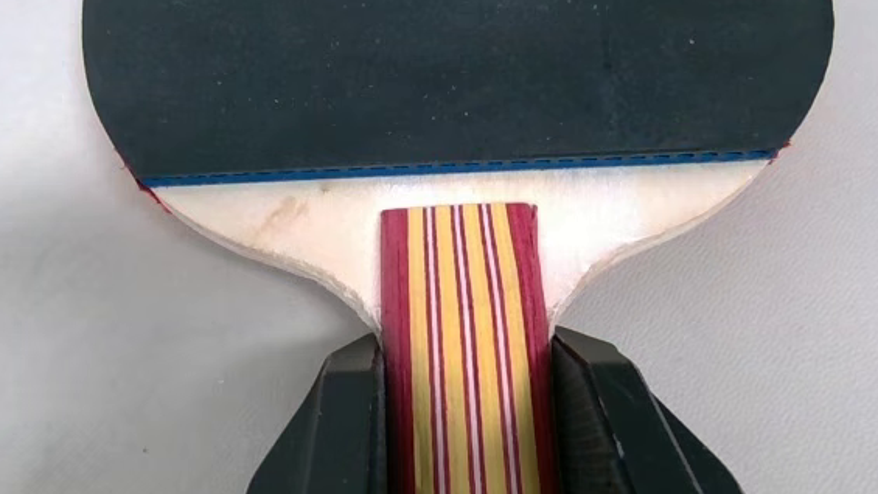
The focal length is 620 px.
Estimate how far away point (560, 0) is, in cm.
11.1
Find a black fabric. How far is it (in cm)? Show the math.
Location: (252, 47)
Edge pixels: (84, 52), (829, 52)
Apparent size = 829 − 84 = 745 px
Actual size ≈ 13.7 cm
Depth = focal length × actual size ÷ apparent size = 620 × 13.7 ÷ 745 = 11.4 cm
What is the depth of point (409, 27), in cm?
11.1
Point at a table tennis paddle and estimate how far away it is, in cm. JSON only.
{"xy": [432, 118], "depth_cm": 10.6}
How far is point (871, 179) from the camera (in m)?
0.126
